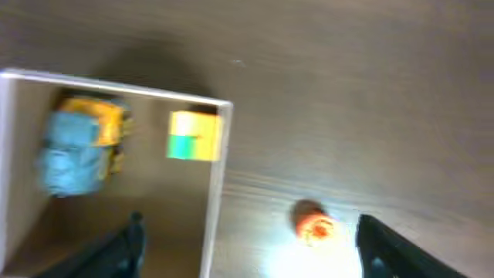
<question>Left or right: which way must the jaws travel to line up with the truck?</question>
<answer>Left</answer>
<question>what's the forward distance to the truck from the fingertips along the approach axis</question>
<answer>5.7 inches</answer>
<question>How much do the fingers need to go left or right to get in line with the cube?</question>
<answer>2.2 inches left</answer>
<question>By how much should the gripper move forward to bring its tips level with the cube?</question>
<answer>7.1 inches</answer>
